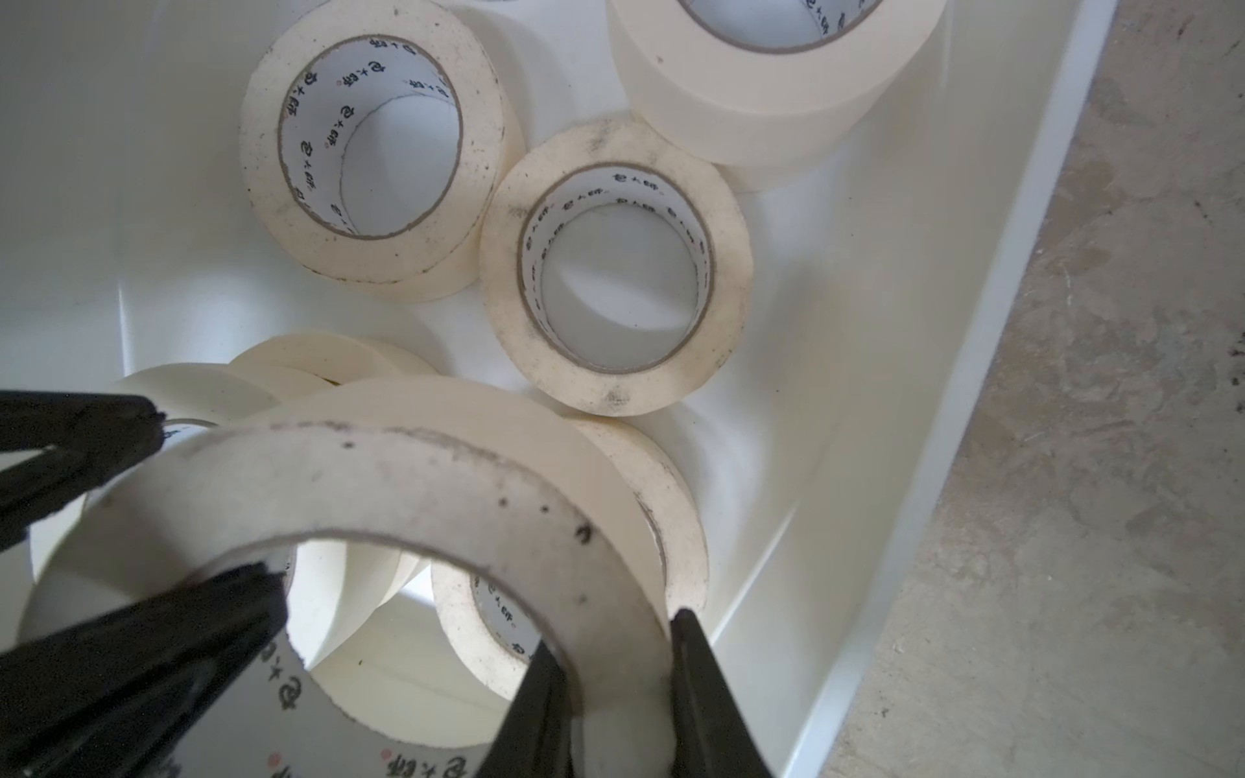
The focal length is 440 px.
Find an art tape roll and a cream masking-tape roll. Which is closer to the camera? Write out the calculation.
Art tape roll: pixel (607, 163), depth ≈ 17.8 cm
Cream masking-tape roll: pixel (754, 93), depth ≈ 14.1 cm
Depths: 14.1 < 17.8
Closer: cream masking-tape roll
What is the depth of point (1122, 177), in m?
0.21
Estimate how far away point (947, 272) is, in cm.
13.8
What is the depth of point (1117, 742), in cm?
20.9
